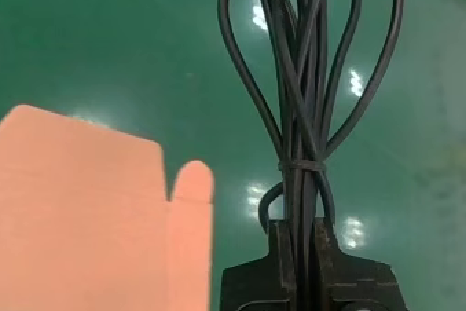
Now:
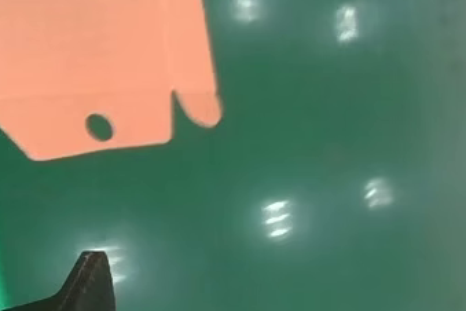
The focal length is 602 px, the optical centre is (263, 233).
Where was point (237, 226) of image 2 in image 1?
out of view
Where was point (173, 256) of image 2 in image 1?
out of view
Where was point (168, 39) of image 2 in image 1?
out of view
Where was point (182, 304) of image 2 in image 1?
out of view
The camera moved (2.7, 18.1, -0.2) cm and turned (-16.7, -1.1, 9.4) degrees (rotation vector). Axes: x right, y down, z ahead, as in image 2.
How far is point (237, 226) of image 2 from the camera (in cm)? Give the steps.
Match in image 1: out of view, so can't triangulate
Depth ≈ 68.8 cm
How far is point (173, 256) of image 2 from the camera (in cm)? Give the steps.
Match in image 1: out of view, so can't triangulate
Depth ≈ 60.6 cm
